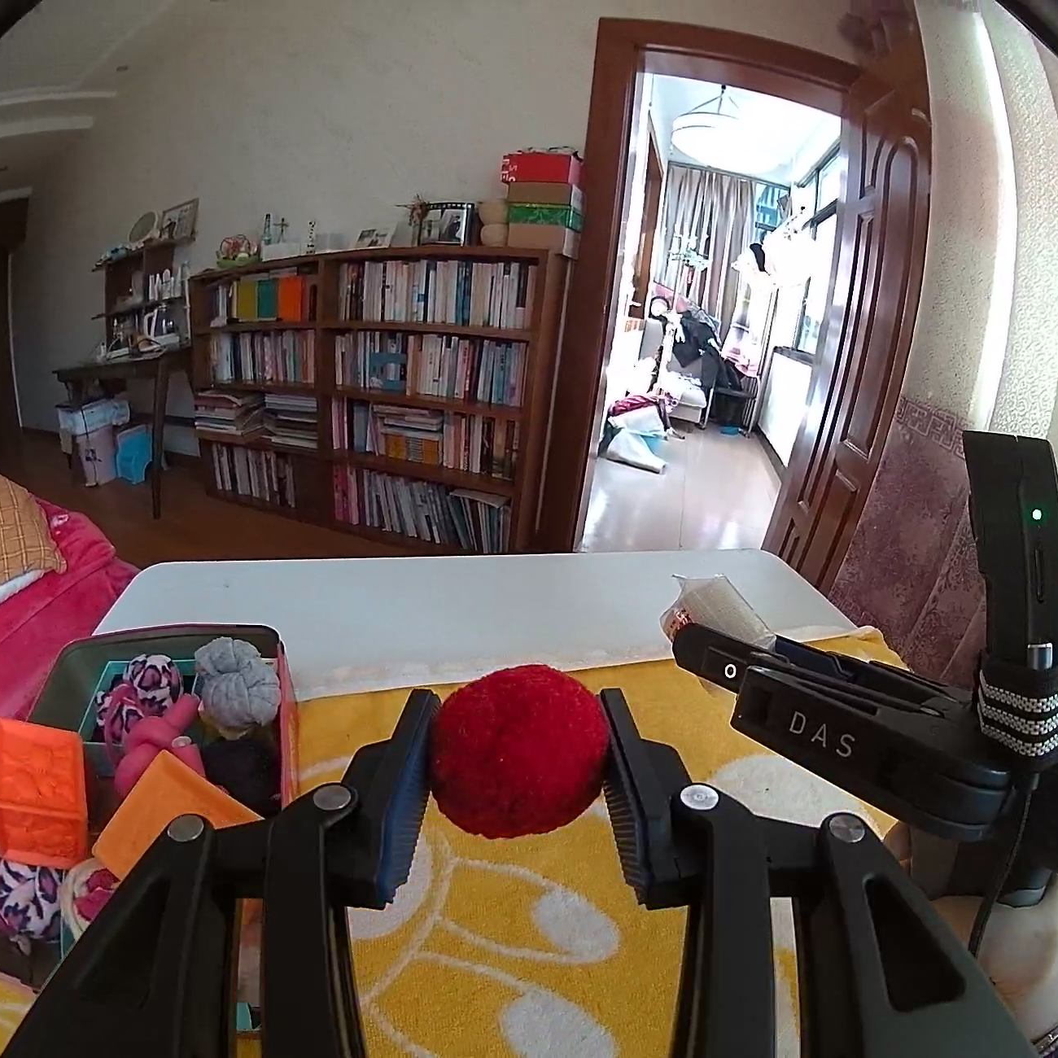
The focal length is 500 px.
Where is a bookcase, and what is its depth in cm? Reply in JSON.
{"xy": [371, 395], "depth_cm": 165.8}
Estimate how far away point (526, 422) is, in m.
1.536
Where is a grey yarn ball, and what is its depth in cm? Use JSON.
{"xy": [235, 684], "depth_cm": 22.4}
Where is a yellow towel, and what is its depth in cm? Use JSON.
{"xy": [520, 946], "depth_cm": 19.3}
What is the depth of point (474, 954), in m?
0.188
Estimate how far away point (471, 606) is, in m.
0.455
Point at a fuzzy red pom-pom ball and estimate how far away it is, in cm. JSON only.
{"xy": [520, 740], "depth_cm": 9.3}
